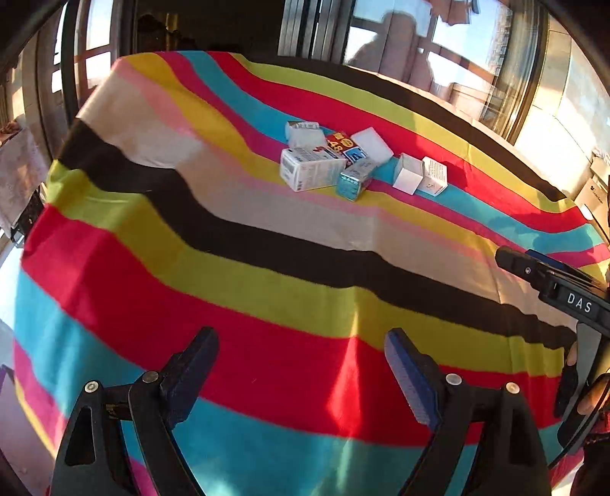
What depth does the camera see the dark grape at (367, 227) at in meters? Not visible
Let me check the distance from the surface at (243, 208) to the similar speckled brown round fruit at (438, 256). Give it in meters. No similar speckled brown round fruit in view
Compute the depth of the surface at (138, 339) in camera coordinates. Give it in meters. 0.127 m
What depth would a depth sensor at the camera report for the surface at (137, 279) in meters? 0.138 m
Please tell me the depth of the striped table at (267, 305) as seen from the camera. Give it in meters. 0.166 m
